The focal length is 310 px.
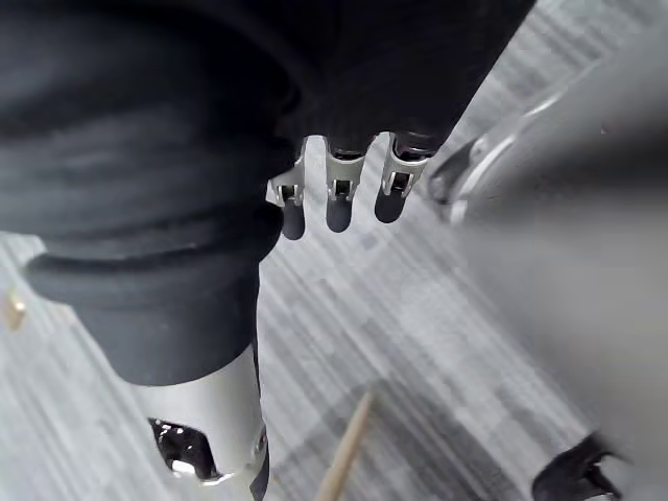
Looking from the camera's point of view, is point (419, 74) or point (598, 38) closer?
point (419, 74)

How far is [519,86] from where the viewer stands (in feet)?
1.656

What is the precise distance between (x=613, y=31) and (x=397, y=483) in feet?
2.801

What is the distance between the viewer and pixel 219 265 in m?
0.053

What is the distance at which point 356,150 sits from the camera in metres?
0.125

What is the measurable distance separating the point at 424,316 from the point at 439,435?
0.736 feet

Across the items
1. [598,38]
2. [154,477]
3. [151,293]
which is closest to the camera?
[151,293]

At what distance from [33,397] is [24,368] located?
0.096 m

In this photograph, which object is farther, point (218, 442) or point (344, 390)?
point (344, 390)

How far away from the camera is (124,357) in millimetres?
58

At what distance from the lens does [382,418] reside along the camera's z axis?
0.626 m

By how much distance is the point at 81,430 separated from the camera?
0.898 meters

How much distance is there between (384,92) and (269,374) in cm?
73.9

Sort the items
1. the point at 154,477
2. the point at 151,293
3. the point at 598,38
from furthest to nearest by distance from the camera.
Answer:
1. the point at 154,477
2. the point at 598,38
3. the point at 151,293

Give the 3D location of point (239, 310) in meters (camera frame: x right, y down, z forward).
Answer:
(-0.018, 0.010, 0.065)

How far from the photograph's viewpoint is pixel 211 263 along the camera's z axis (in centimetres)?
5.2

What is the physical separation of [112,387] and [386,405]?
723mm

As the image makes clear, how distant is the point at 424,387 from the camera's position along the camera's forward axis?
23.37 inches

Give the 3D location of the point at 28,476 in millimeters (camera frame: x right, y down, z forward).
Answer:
(-1021, 735, 1045)

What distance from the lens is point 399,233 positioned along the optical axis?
59.4 cm

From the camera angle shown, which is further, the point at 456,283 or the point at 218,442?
the point at 456,283

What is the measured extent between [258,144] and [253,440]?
6.5 cm

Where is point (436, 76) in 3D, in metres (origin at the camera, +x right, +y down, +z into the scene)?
(0.022, -0.037, 0.062)
